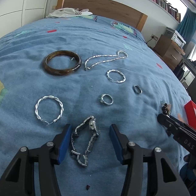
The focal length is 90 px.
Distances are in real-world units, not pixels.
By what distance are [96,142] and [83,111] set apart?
0.043 meters

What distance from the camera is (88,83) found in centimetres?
15.0

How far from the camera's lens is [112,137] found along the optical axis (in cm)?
9.8

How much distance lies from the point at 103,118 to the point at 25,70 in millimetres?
159

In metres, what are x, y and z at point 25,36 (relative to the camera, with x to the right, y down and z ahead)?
(-0.278, -0.252, 0.221)

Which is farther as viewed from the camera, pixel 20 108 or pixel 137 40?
pixel 137 40

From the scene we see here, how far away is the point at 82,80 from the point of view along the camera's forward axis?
0.151 metres

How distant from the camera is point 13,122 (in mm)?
78

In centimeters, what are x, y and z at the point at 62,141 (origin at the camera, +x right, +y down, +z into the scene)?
(-3.2, 4.0, 7.5)

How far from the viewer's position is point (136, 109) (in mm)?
144

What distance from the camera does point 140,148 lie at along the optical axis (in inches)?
2.66

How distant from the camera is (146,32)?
1273 millimetres

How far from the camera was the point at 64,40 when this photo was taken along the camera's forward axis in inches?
8.99

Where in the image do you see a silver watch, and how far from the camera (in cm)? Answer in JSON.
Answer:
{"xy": [86, 139], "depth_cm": 10.0}

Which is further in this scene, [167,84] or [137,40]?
[137,40]

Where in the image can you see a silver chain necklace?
(106, 59)

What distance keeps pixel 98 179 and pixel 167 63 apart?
6.481ft

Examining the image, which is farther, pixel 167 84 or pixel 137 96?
pixel 167 84

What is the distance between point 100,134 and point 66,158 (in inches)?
1.94

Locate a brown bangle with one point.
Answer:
(62, 62)
